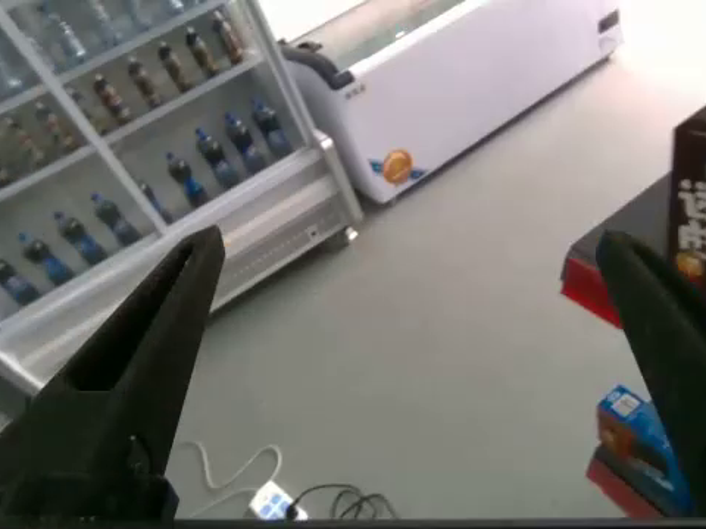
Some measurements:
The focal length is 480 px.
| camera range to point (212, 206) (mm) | 1598 |
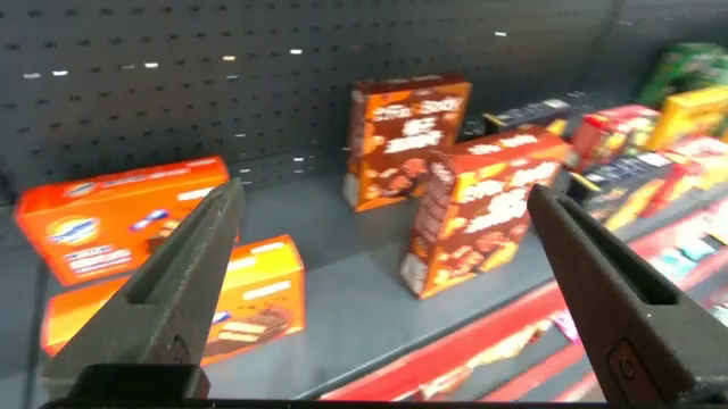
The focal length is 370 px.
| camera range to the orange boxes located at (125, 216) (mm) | 368 |
